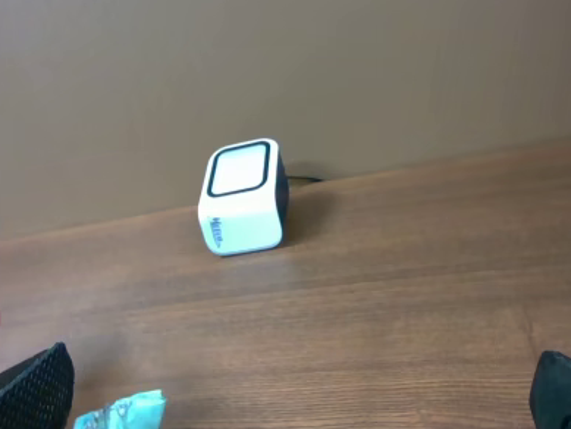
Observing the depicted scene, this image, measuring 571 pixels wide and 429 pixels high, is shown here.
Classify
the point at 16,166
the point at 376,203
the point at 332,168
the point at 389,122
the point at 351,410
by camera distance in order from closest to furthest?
the point at 351,410
the point at 376,203
the point at 389,122
the point at 332,168
the point at 16,166

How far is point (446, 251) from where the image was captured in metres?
0.428

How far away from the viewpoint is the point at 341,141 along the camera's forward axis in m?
0.609

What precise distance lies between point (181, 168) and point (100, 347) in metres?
0.288

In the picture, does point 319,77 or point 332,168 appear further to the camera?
point 332,168

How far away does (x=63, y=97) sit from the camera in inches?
25.31

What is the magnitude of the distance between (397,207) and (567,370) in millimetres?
448

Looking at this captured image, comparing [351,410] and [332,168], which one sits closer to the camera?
[351,410]

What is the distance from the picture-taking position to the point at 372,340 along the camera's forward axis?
35.9 centimetres

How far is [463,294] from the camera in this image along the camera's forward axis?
0.373 m

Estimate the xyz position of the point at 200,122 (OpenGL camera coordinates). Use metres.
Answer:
(-0.111, 0.121, -0.628)

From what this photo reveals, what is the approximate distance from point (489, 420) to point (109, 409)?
0.237 m

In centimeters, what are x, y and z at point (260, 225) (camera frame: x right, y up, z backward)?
(-2.6, -1.1, -50.7)

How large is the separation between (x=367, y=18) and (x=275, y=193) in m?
0.225

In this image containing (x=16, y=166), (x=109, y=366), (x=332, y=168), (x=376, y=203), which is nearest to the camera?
(x=109, y=366)

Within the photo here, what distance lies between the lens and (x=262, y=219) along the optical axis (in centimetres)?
50.3

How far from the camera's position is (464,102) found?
21.87 inches

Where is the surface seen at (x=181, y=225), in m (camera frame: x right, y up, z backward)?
(-0.139, -0.014, -0.644)

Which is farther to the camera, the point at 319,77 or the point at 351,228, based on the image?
the point at 319,77

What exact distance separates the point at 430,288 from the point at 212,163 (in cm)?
30.0

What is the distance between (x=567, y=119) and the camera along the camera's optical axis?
0.545 m

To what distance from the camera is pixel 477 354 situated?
0.317 m

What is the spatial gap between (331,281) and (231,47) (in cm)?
31.3
